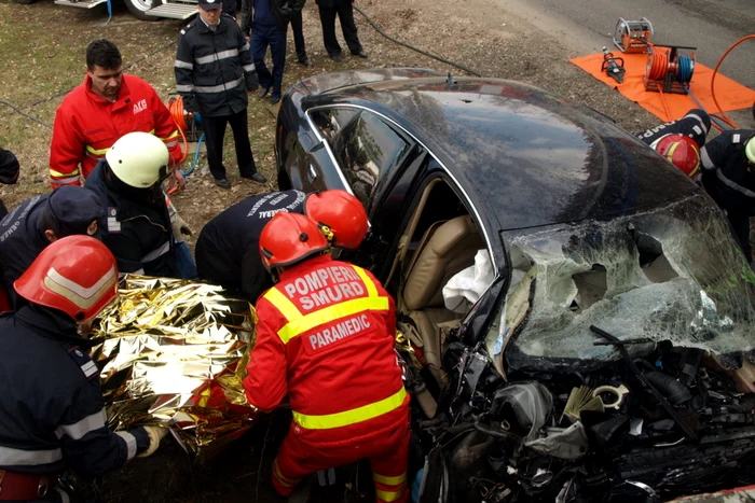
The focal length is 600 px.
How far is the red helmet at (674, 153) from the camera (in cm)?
417.2
